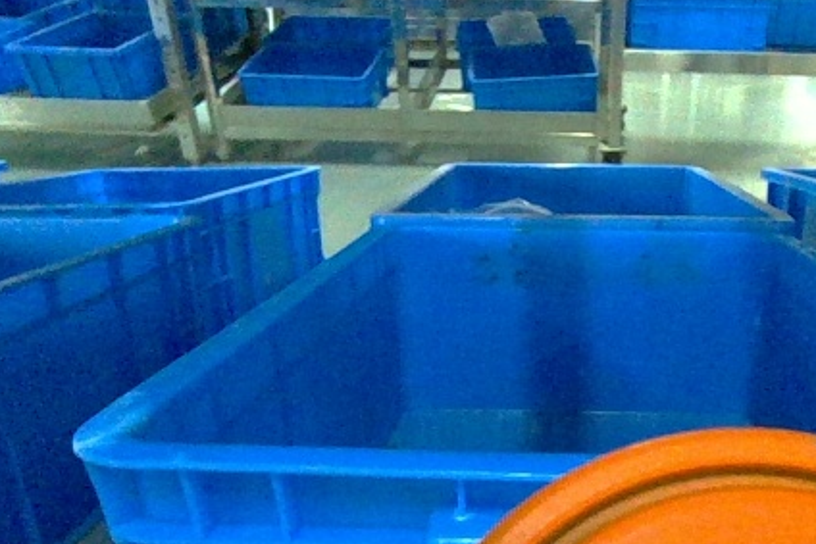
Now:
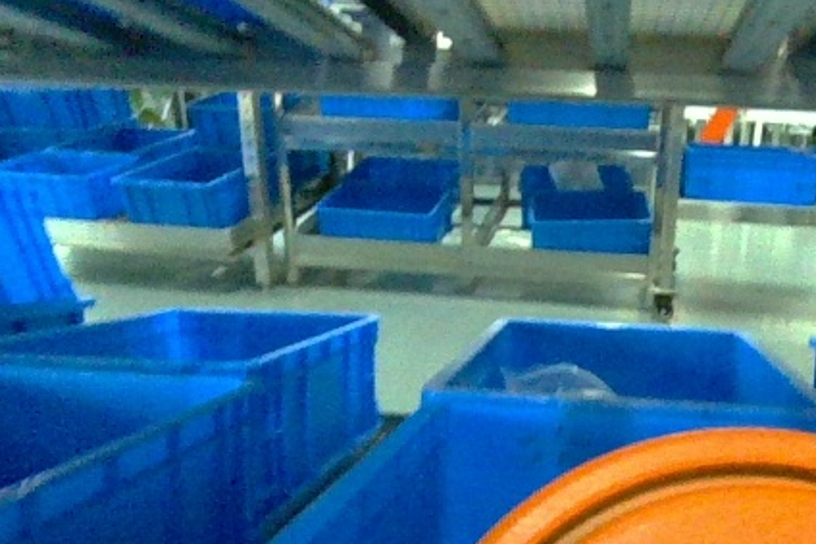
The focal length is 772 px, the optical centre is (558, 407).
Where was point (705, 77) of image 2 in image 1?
out of view
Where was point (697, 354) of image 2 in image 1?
[649, 191]
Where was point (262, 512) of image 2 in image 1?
hidden
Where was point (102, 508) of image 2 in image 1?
[49, 330]
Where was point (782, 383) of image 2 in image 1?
[735, 201]
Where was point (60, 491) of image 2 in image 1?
[0, 306]
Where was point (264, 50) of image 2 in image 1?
out of view
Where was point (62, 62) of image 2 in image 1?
out of view
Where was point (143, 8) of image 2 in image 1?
out of view
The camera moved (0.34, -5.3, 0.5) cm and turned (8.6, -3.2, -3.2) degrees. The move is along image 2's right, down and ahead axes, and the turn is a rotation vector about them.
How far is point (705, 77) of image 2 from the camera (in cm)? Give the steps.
Same point in image 1: out of view, so can't triangulate
Depth by eye ≈ 89.6 cm
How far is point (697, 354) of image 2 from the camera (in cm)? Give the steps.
Same point in image 1: (649, 191)
Lens distortion: small
Corrected for the turn = (649, 191) rotated by (-8.6, 3.2, 3.2) degrees = (698, 317)
Shift in y = 317 - 354 = -37 px
Pixels from centre = 317 - 407 = -90 px
Depth = (focal length · move down - pixels from centre · move ahead) / shift = (772 · (-5.3) - (-90) · 0.5) / (-37) = (-4091.6 - (-45)) / (-37) = -4046.6 / (-37) = 109.4 cm
